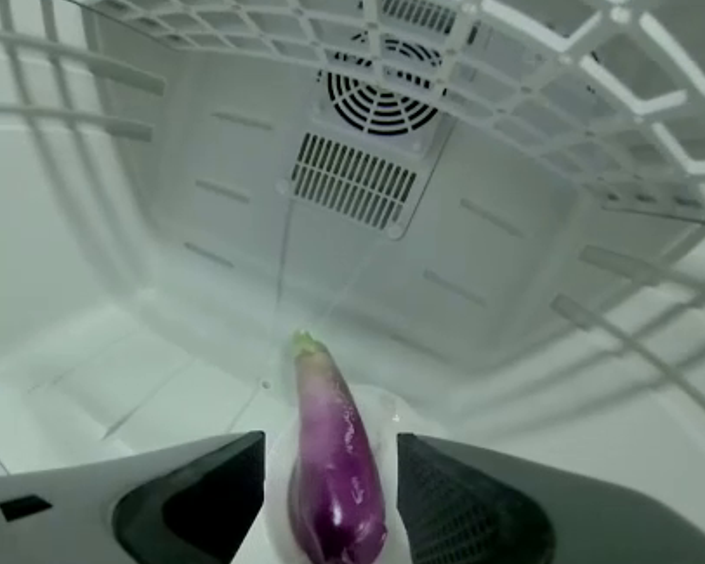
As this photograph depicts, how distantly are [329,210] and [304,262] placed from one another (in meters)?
0.046

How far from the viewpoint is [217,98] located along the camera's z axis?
6.71 inches

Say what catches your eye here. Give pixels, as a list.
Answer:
- eggplant (336, 464)

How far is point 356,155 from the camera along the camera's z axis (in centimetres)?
17.3

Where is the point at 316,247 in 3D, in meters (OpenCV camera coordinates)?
(-0.027, -0.027, 0.200)

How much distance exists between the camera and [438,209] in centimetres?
17.7

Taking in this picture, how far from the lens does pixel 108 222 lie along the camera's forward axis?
0.166 metres

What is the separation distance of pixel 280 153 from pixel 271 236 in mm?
63

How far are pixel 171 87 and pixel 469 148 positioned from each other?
231 mm

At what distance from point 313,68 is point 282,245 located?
13.2cm

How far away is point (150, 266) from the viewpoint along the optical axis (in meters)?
0.217

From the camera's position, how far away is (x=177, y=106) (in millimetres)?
170

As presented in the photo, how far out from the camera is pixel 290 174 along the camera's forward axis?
18.4 cm

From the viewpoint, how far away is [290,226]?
0.196 meters

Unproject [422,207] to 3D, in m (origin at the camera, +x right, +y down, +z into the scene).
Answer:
(0.049, -0.052, 0.178)

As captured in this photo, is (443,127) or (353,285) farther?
(353,285)
